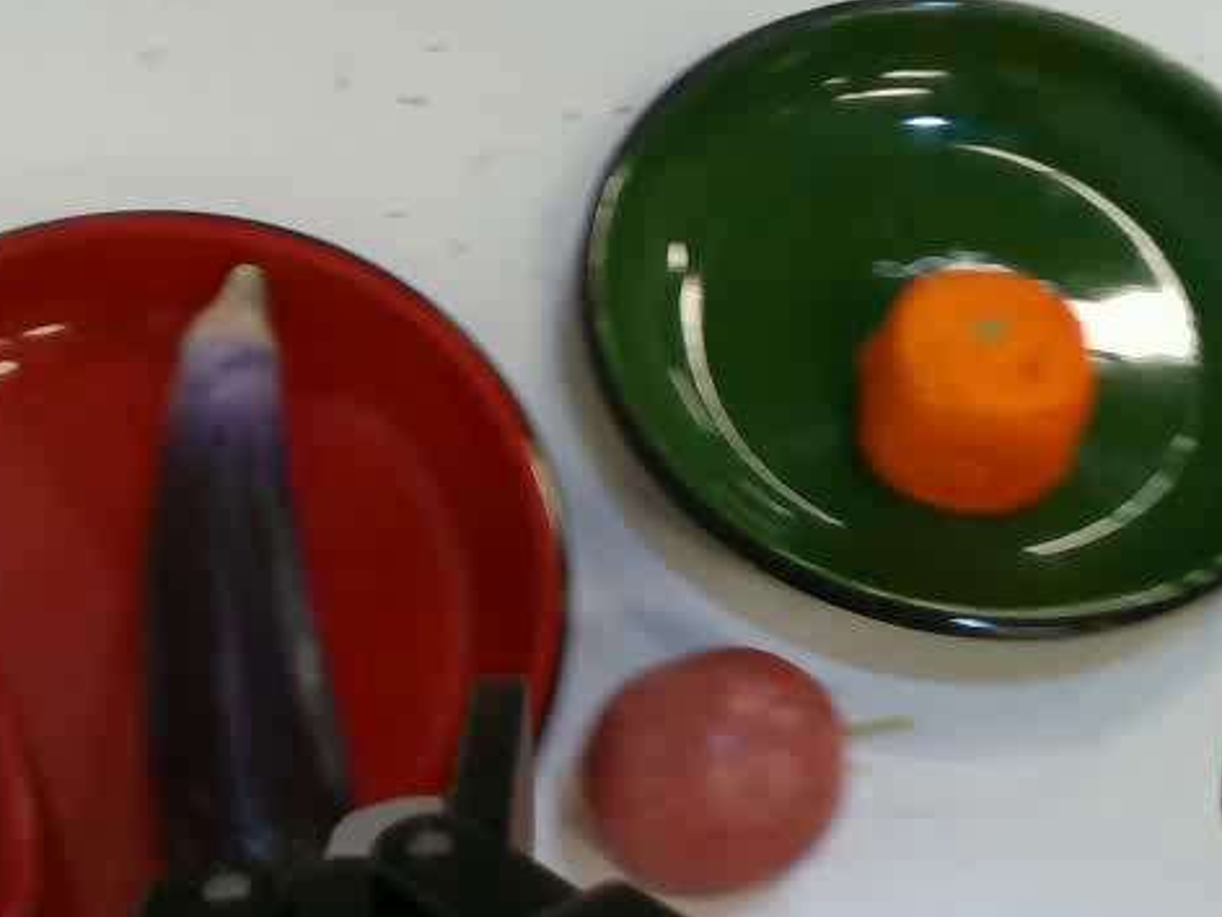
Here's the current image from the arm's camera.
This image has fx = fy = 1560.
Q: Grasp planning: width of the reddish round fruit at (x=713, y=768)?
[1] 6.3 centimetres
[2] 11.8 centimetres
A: 1
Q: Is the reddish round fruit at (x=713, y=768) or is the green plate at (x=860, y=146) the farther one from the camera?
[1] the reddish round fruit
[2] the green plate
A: 2
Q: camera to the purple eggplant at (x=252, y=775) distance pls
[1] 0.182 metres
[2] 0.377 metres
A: 2
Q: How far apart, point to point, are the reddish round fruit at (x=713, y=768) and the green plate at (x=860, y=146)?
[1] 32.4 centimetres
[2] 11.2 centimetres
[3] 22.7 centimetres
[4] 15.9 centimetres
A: 3
